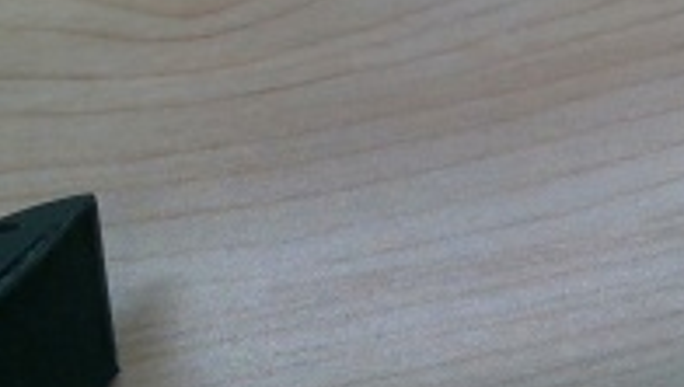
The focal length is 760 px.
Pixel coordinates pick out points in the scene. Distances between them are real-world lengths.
Pixel (465,102) and pixel (64,64) sit about 6 centimeters from each other.
The z-distance from the camera to pixel (448,221) is 11 centimeters.
The Euclidean distance from pixel (441,5) to pixel (183,360) measures 7 centimeters.
In this image, pixel (64,64) is behind pixel (183,360) by roughly 2 centimeters.
A string stretched from pixel (622,210) to pixel (350,92) would measure 4 centimeters.
In camera coordinates, pixel (350,92) has a depth of 11 centimeters.
